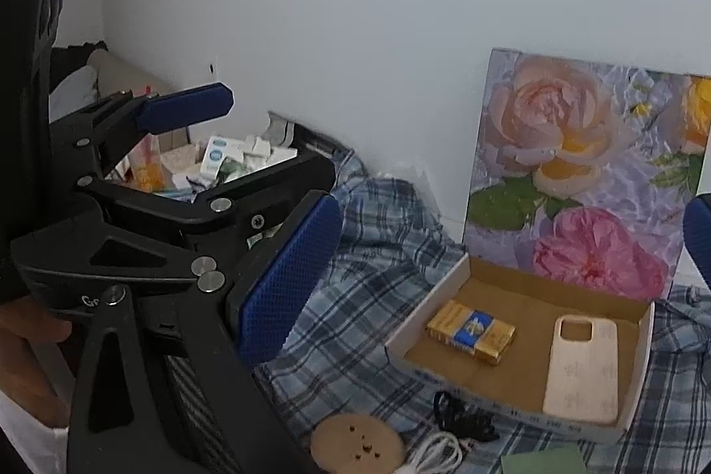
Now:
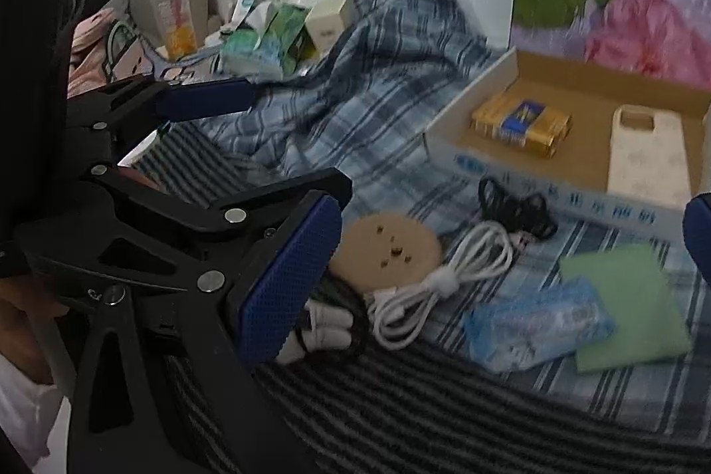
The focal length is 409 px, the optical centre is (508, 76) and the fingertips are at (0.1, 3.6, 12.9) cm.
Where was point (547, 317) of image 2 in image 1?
out of view
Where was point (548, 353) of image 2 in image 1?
out of view
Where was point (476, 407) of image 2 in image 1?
out of view
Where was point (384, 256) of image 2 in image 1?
[357, 451]
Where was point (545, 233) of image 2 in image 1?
[490, 438]
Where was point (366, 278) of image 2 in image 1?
[345, 471]
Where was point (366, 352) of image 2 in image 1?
out of view
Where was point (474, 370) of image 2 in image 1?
out of view
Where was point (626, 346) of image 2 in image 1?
out of view
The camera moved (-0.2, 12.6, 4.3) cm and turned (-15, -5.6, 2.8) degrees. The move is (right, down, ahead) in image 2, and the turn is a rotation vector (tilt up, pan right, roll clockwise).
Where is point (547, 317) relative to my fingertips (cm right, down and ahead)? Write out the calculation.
In image 1: out of view, so can't triangulate
Depth ≈ 19.6 cm
Right of the camera ≈ 2.1 cm
Down from the camera ≈ 13.3 cm
Offset = (right, down, depth) − fingertips = (2.1, 13.3, 19.6) − (0.1, 3.6, 12.9) = (2.0, 9.7, 6.7) cm
Between the fingers? no
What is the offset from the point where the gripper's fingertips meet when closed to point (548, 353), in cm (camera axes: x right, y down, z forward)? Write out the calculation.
In image 1: out of view, so can't triangulate
Depth ≈ 18.9 cm
Right of the camera ≈ 2.2 cm
Down from the camera ≈ 15.4 cm
Offset = (right, down, depth) − fingertips = (2.2, 15.4, 18.9) − (0.1, 3.6, 12.9) = (2.1, 11.8, 6.0) cm
Between the fingers? no
